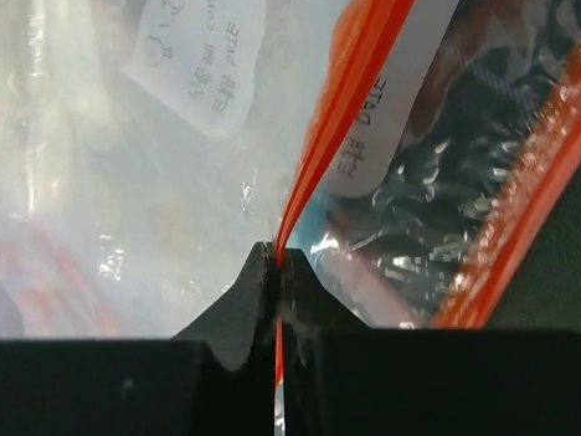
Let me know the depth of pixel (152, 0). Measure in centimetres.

About 15.4 cm from the camera.

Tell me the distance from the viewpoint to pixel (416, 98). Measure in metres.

Roughly 0.118 m from the viewpoint.

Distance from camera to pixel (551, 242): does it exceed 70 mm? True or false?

True.

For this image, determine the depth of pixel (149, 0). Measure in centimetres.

About 15.5 cm from the camera.

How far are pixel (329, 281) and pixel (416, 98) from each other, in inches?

approx 2.8 in

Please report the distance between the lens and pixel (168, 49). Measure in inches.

The camera is 6.3 in from pixel (168, 49).

